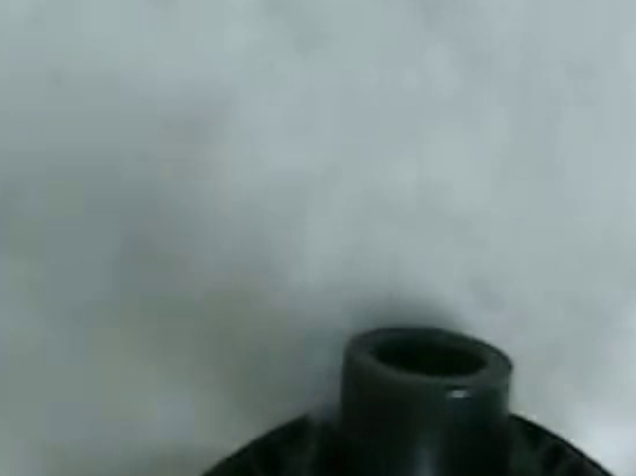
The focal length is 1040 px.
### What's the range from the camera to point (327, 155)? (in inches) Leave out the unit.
4.5

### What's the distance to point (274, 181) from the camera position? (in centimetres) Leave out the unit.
11.6

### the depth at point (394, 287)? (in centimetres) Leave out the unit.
11.8

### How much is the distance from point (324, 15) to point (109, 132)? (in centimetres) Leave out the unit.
2.7

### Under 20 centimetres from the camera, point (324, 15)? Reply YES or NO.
YES

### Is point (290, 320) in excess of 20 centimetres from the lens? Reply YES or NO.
NO

